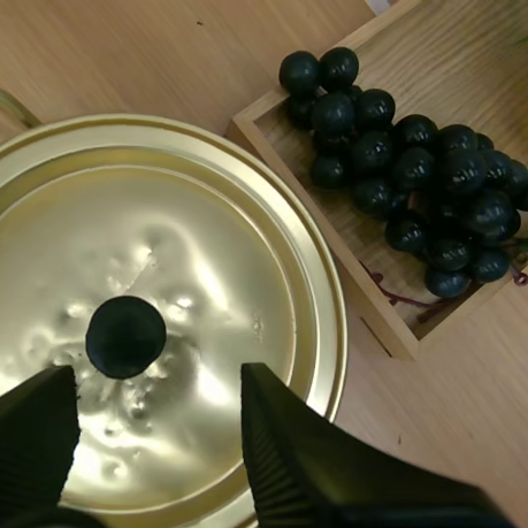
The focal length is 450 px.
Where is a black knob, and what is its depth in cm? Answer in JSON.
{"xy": [125, 336], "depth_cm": 14.4}
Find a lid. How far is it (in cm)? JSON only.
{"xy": [178, 230], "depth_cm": 17.4}
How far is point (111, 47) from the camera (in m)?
0.250
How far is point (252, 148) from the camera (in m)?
0.235
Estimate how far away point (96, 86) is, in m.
0.248
